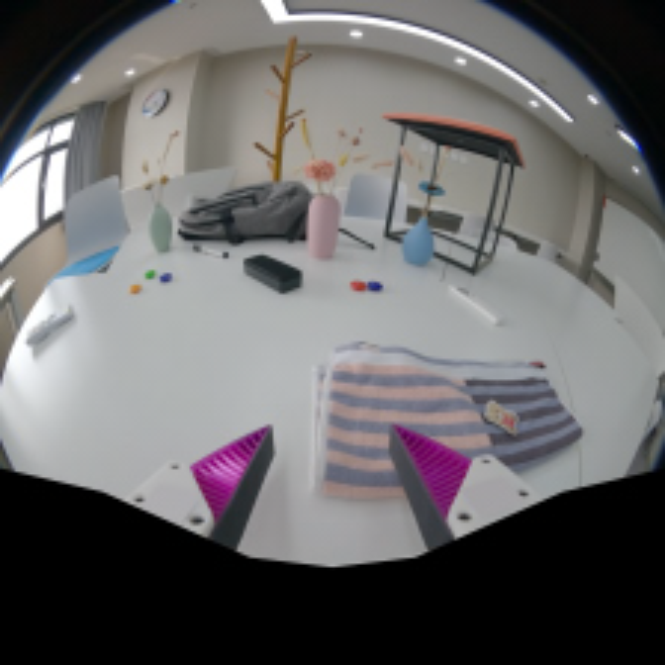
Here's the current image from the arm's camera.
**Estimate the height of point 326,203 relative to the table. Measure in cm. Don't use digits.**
fourteen centimetres

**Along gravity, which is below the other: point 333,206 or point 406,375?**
point 406,375

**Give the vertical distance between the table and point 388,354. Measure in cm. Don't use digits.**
two centimetres

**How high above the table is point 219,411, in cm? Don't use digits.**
zero centimetres

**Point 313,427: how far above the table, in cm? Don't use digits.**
zero centimetres

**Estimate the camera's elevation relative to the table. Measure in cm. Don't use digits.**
twenty-two centimetres

